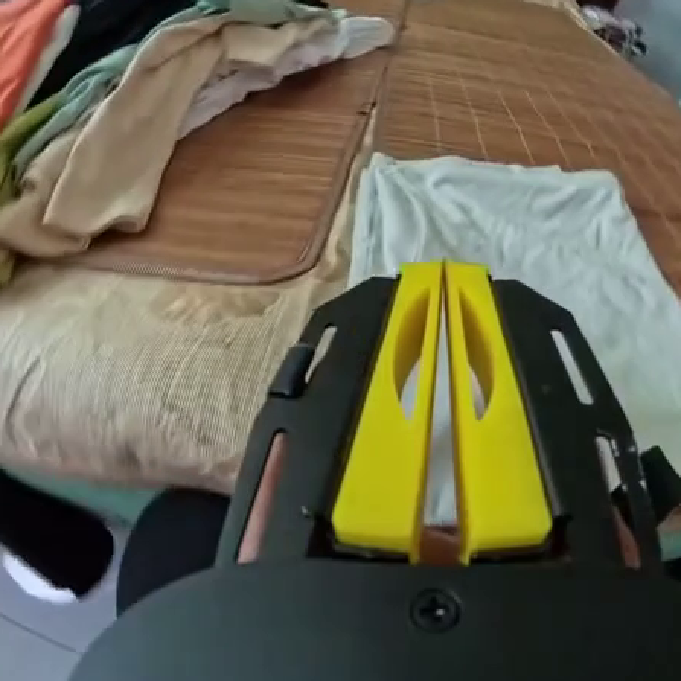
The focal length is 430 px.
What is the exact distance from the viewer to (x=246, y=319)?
1.206 ft

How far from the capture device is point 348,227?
0.488 metres

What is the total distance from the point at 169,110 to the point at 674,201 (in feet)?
2.808

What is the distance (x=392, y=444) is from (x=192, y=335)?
11.76 inches

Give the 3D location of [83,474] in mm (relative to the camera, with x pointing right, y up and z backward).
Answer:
(-228, -120, -344)

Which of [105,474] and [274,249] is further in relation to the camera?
[274,249]

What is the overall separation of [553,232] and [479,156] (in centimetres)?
21.5

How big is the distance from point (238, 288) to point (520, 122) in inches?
25.28

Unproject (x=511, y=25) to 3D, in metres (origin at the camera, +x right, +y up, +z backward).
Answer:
(0.616, 1.216, -1.289)

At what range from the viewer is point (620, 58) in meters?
1.200

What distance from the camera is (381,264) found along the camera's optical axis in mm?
426

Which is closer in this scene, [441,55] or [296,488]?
[296,488]

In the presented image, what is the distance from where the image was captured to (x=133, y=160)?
51.1 centimetres

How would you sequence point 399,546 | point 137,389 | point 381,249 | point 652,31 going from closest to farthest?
1. point 399,546
2. point 137,389
3. point 381,249
4. point 652,31

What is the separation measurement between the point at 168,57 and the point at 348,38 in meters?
0.417

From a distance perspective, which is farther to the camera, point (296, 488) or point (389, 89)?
point (389, 89)

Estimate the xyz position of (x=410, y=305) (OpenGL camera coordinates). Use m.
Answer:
(0.017, 0.009, -0.106)

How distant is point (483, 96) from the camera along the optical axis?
2.526ft

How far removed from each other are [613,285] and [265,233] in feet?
1.308

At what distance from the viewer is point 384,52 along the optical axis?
0.897 metres

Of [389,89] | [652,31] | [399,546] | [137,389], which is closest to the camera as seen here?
[399,546]

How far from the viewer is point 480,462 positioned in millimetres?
73

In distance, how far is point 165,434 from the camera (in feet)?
1.002
